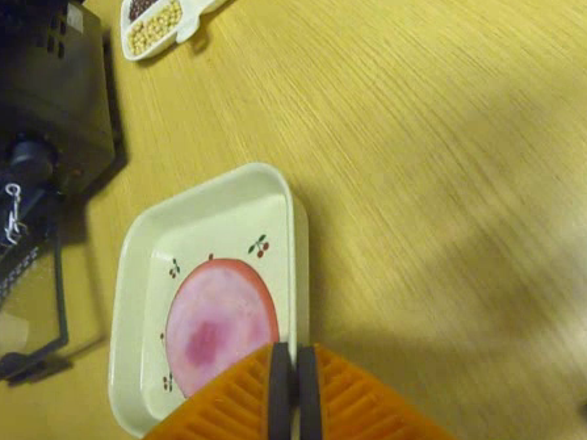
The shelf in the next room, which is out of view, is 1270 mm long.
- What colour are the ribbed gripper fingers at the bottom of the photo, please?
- Orange
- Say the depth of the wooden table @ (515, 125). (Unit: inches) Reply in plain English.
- In this image, the depth of the wooden table @ (515, 125) is roughly 7.2 inches.
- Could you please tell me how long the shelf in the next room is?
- 1270 mm
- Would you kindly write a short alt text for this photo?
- A gripper reaches over a cherry-patterned dish holding a round pink slice on a table.
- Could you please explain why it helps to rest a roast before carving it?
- Resting helps the meat hold on to its juices when it is cut.
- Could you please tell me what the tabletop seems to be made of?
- Wood, or a wood-effect surface
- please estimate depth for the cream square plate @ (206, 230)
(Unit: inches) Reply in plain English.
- The cream square plate @ (206, 230) sits 9.4 inches from the camera.
